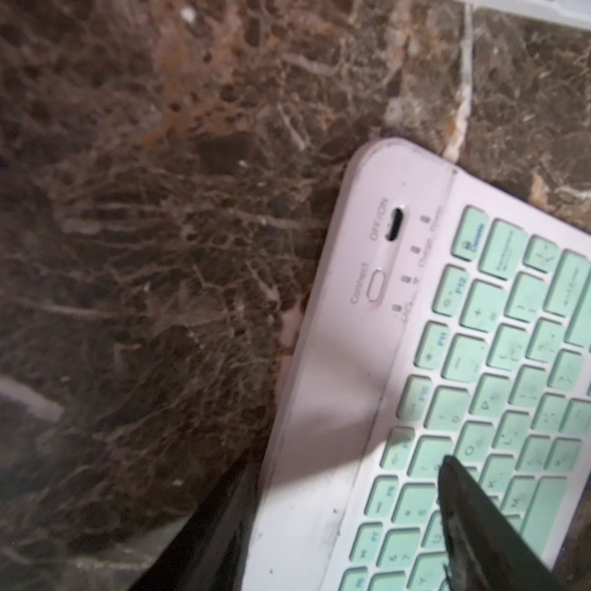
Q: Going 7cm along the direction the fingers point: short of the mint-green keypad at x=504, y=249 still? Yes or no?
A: No
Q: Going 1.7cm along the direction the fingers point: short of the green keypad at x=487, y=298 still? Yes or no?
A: Yes
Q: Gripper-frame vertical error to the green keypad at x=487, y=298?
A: Up: 3.5cm
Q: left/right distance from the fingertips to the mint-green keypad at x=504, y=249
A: Right: 5.2cm
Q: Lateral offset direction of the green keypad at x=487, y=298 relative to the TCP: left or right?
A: Right
